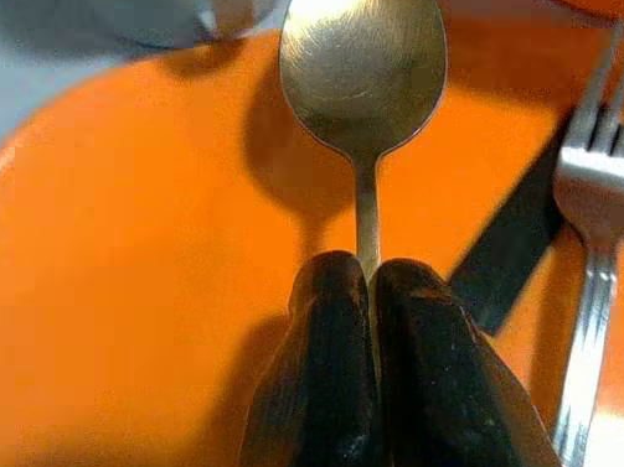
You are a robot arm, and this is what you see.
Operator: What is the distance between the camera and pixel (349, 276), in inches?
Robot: In camera coordinates, pixel (349, 276) has a depth of 3.4 in.
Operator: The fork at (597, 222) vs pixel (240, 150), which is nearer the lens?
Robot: Between the fork at (597, 222) and pixel (240, 150), the lens is nearest to the fork at (597, 222).
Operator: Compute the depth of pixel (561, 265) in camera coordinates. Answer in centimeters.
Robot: From the viewpoint of this photo, pixel (561, 265) is 12.1 cm away.
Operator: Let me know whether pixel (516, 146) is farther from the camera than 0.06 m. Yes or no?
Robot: yes
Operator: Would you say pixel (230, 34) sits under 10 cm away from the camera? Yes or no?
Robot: no
